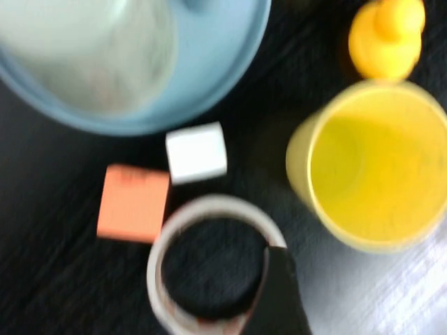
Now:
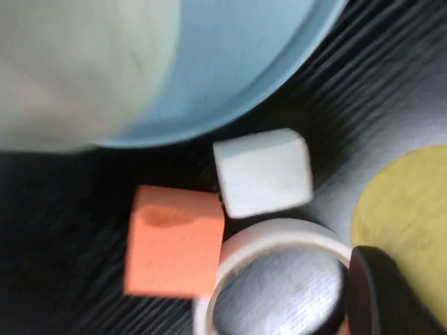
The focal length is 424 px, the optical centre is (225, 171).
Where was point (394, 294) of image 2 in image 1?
on the gripper
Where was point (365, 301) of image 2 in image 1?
on the gripper
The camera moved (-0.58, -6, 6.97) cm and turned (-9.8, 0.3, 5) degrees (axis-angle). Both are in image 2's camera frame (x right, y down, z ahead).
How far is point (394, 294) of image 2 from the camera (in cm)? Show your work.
Match in image 1: it moves with the camera, so can't triangulate
Depth ≈ 8.8 cm
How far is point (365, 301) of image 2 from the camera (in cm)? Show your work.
Match in image 1: it moves with the camera, so can't triangulate
Depth ≈ 9.8 cm
